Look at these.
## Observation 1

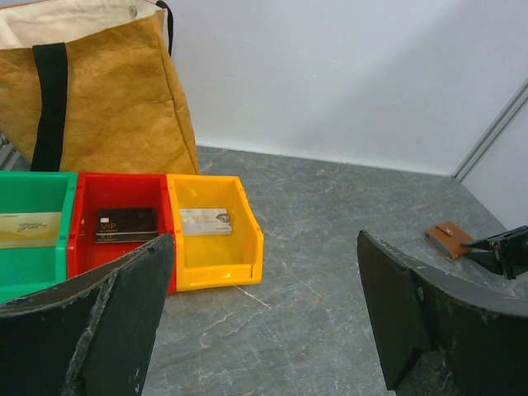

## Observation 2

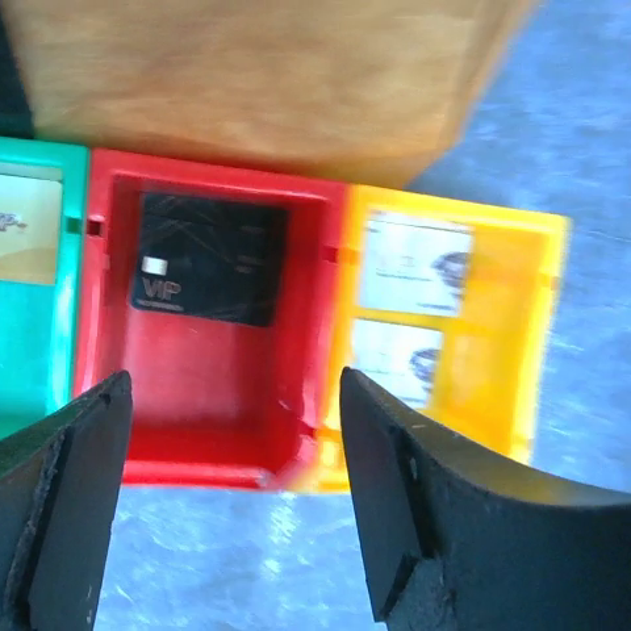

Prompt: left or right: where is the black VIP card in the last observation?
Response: Left

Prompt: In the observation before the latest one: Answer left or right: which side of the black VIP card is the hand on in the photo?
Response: Right

